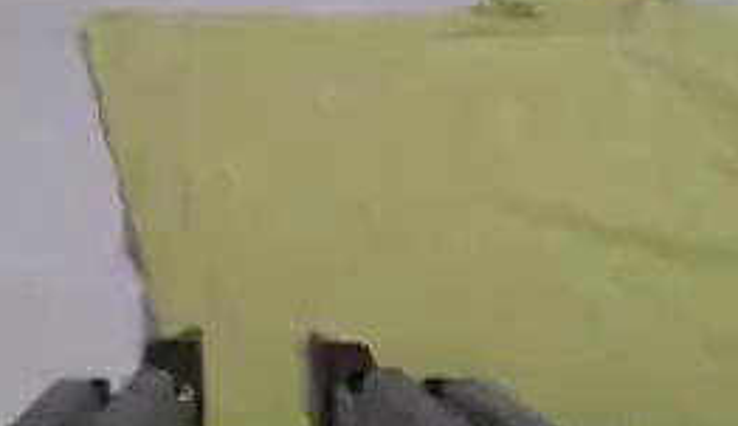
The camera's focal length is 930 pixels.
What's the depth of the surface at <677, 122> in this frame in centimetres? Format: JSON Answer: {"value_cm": 52.7}
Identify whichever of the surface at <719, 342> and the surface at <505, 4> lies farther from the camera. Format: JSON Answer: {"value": "surface at <505, 4>"}
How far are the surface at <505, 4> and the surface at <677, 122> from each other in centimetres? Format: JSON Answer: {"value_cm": 18.5}
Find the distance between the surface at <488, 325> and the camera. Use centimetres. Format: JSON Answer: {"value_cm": 35.0}
